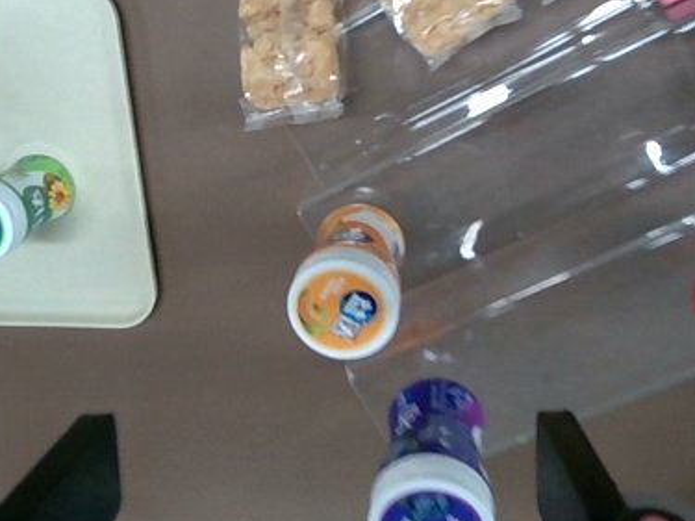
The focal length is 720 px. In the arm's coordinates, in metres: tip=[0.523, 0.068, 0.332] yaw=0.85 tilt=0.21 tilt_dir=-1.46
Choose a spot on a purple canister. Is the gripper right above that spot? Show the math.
Purple canister: at (430, 520)
Going straight down, the gripper lands at: (437, 110)
Offset right in the image: about 0.012 m
Offset up in the image: about -0.133 m
Image right, in the arm's axes = (cos(yaw), sin(yaw)) = (cos(0.85), sin(0.85)) = (0.660, 0.751)
Image up, in the arm's axes = (-sin(yaw), cos(yaw)) = (-0.751, 0.660)
Move = offset right * image right + offset up * image up = 0.012 * (0.660, 0.751) + (-0.133) * (-0.751, 0.660) = (0.108, -0.079) m
New position = tip + move = (0.523, 0.068) + (0.108, -0.079) = (0.631, -0.011) m
Distance to move = sqrt(0.108^2 + (-0.079)^2) = 0.134 m
Lined up (within 0.02 m)? 0.134 >= 0.02, so no
